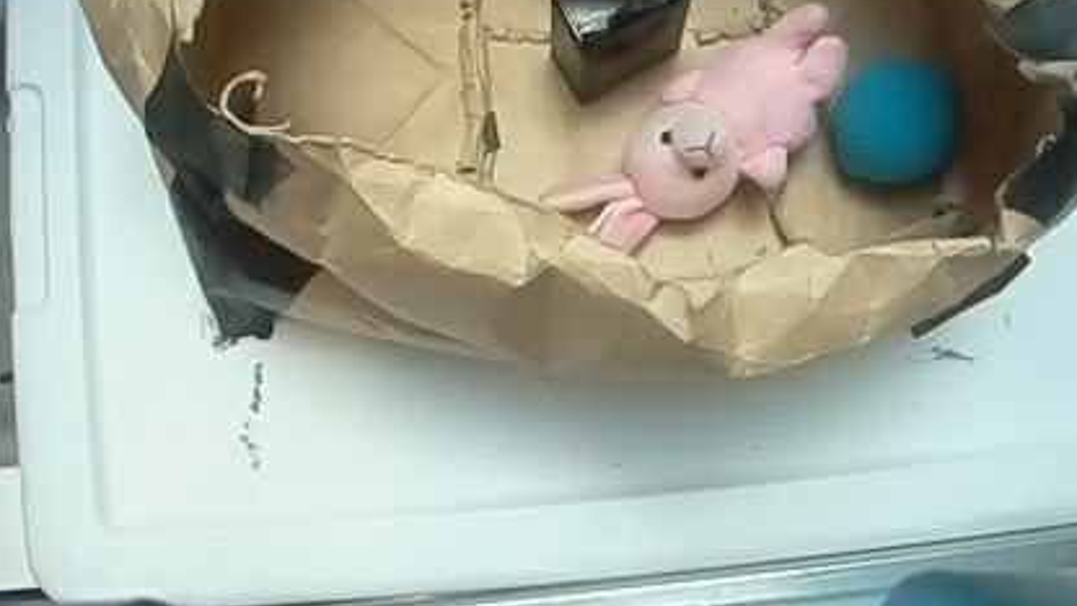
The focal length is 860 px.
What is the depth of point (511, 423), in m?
0.282
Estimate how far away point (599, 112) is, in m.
0.293
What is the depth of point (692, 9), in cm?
29.3
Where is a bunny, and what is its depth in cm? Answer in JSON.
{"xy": [702, 146], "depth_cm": 26.4}
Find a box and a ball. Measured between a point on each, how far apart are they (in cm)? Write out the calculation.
Box: at (617, 14), depth ≈ 26.1 cm
Ball: at (897, 117), depth ≈ 26.5 cm
Gap in the image plane ≈ 9.4 cm
Depth gap = 26.5 − 26.1 = 0.4 cm
Distance = √(gap in the image plane² + depth gap²) = √(9.4² + 0.4²) = 9.4 cm
